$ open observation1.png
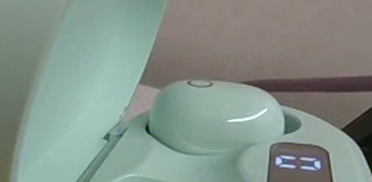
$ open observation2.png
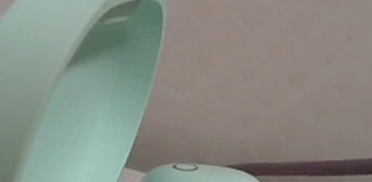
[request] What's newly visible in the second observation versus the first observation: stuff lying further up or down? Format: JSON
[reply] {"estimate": "up"}
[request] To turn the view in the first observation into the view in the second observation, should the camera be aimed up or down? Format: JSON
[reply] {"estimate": "up"}
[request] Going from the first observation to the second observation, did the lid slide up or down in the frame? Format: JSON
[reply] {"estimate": "down"}
